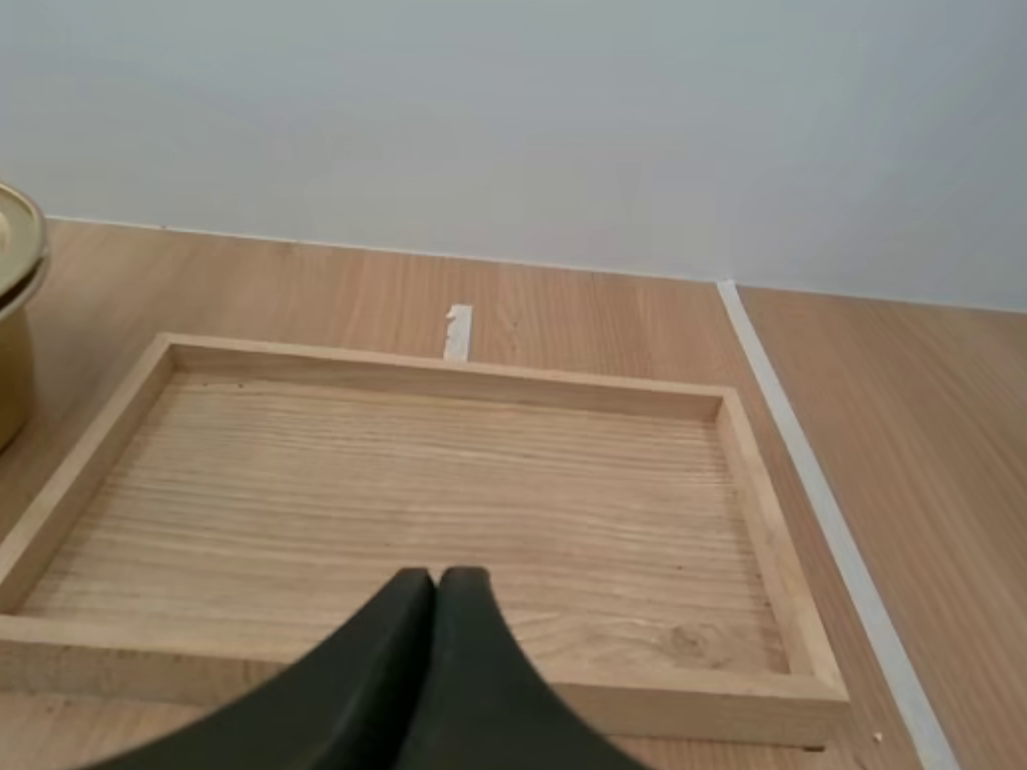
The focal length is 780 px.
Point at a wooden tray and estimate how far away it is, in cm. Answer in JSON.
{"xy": [250, 485], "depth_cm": 29.4}
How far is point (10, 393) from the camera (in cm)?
29.4
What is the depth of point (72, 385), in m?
0.343
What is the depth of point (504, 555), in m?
0.281
